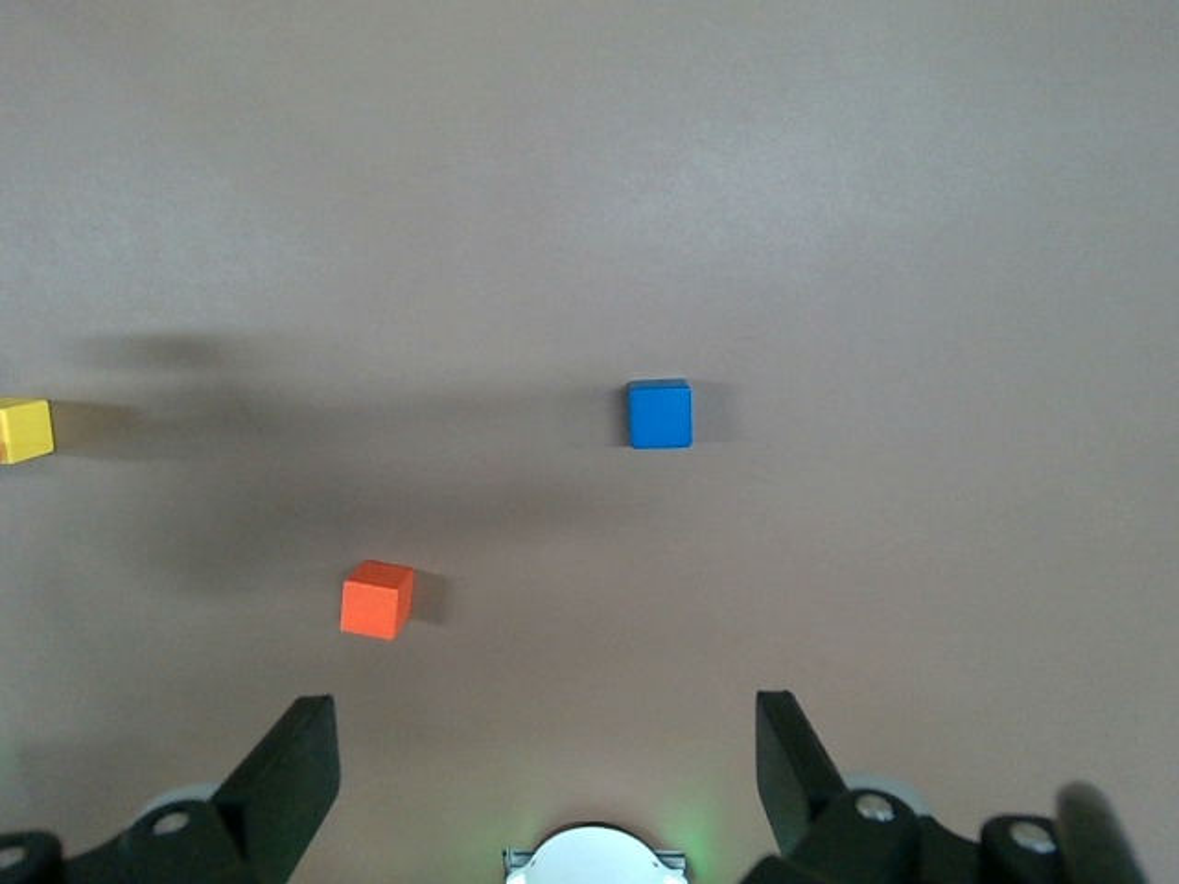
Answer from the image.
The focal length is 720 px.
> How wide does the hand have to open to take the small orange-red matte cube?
~5.8 cm.
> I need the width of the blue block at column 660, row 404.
~4.9 cm.
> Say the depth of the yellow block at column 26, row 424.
~62.9 cm.
